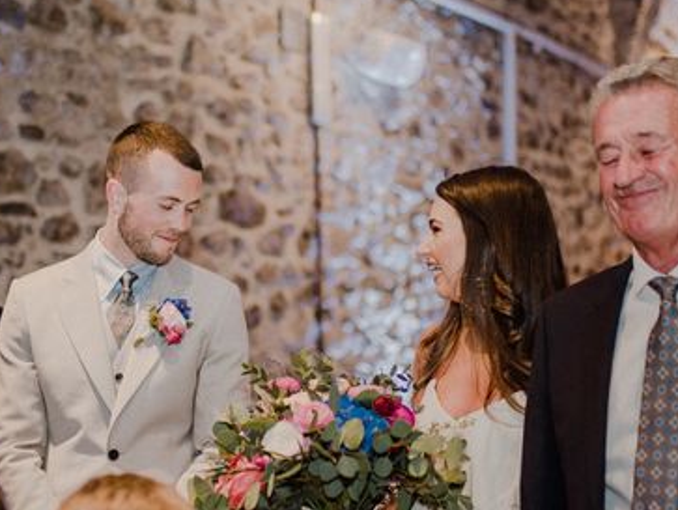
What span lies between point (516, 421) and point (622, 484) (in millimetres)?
593

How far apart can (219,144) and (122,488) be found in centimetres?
381

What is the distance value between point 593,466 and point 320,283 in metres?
3.98

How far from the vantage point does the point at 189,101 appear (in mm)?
5295

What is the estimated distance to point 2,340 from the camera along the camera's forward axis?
290 cm

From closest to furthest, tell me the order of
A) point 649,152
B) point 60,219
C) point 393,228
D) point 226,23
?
1. point 649,152
2. point 60,219
3. point 226,23
4. point 393,228

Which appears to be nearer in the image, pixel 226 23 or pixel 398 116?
pixel 226 23

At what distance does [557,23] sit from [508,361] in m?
6.04

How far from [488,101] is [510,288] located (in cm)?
498

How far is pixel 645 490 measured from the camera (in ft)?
6.71

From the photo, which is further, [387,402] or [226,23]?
[226,23]

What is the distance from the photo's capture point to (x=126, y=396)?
9.17 feet

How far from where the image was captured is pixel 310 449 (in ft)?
7.81

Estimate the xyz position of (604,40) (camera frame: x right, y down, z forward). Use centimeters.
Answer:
(204, -166, 892)

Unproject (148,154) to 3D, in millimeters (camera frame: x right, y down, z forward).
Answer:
(-498, -264, 2906)

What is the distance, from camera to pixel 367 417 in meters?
2.44

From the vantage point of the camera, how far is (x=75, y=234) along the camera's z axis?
15.2 ft

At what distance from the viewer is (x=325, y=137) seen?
6.17 m

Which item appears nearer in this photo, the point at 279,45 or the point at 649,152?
the point at 649,152

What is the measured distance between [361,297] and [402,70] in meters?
1.42

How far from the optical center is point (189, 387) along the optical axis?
2909 millimetres

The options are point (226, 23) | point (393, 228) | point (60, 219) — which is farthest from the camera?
point (393, 228)

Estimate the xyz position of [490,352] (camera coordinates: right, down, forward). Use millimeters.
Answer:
(375, 242, 2835)
